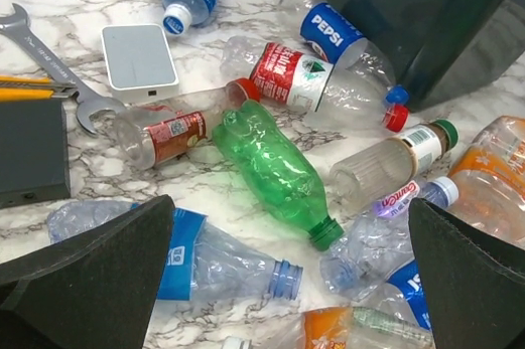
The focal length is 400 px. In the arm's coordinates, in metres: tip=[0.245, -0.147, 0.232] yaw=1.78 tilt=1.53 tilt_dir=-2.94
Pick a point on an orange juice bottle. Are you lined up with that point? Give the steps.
Orange juice bottle: pixel (512, 174)
Going straight down, the gripper lands at: (230, 340)
Offset right in the picture ~ 0.267 m
Offset up in the picture ~ 0.162 m
Picture right, in the arm's axes = (cos(yaw), sin(yaw)) = (cos(1.78), sin(1.78)) = (-0.208, 0.978)
Picture up, in the arm's axes = (-sin(yaw), cos(yaw)) = (-0.978, -0.208)
Move = offset right * picture right + offset up * picture up = 0.267 * (-0.208, 0.978) + 0.162 * (-0.978, -0.208) = (-0.214, 0.227) m
Goal = tip + move = (0.245, -0.147) + (-0.214, 0.227) = (0.031, 0.080) m
Distance to move = sqrt((-0.214)**2 + 0.227**2) = 0.312 m
Lined up (within 0.02 m)? 0.312 >= 0.02, so no
